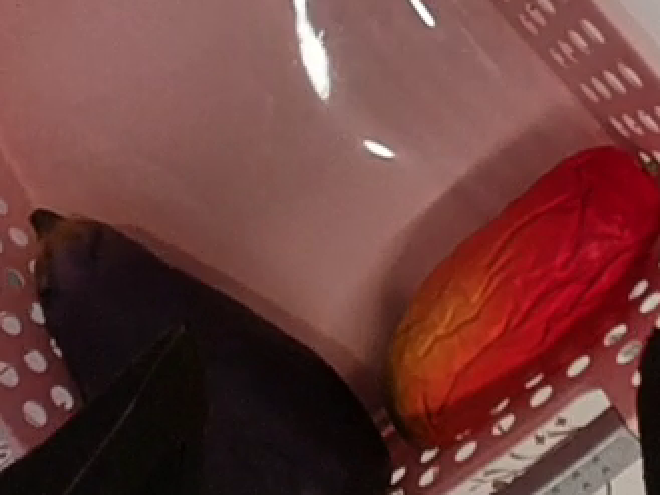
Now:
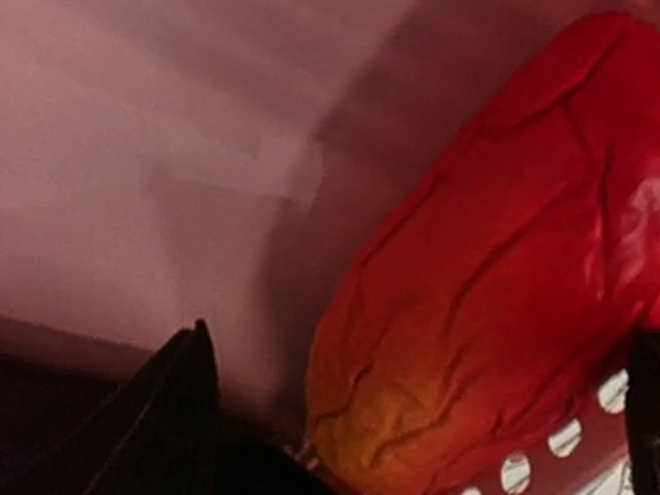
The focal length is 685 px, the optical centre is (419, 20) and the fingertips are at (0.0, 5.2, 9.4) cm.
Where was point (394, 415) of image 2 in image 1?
[451, 312]
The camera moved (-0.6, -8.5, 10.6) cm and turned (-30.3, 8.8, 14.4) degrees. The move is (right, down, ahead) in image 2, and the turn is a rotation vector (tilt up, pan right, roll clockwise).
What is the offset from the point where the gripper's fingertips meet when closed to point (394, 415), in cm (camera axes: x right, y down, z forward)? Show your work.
Same point in image 1: (451, 312)
Lens distortion: noticeable, but triangulation still works here
Corrected for the turn = (451, 312) rotated by (30.3, -8.8, -14.4) degrees = (368, -66)
Disparity in y = -66 - 415 = -481 px
Pixels from centre = -66 - 20 = -86 px
Depth = (focal length * move down - pixels from centre * move ahead) / disparity = (685 * (-8.5) - (-86) * 10.6) / (-481) = (-5822.5 - (-911.6)) / (-481) = -4910.9 / (-481) = 10.2 cm
Right of the camera ~ -0.4 cm
Down from the camera ~ 6.7 cm
Offset = (right, down, depth) - fingertips = (-0.4, 6.7, 10.2) - (0.0, 5.2, 9.4) = (-0.4, 1.5, 0.8) cm
Between the fingers? maybe
